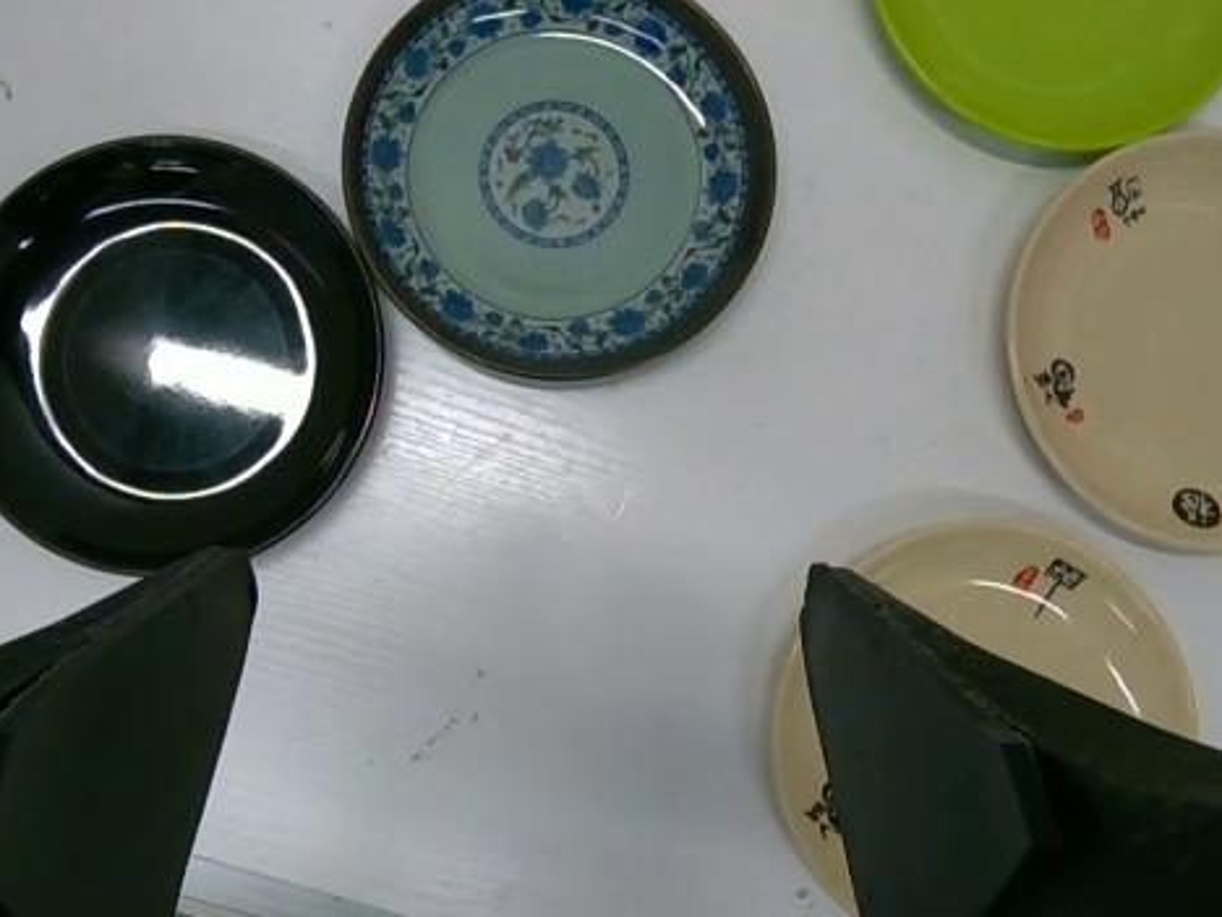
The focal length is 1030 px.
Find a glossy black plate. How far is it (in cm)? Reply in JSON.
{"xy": [157, 372], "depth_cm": 35.5}
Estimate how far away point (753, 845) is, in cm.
36.2
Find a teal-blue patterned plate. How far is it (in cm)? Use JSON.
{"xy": [557, 158], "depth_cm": 36.8}
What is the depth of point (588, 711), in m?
0.361
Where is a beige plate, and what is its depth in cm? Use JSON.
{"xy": [1202, 306], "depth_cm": 37.8}
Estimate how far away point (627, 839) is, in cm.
36.0
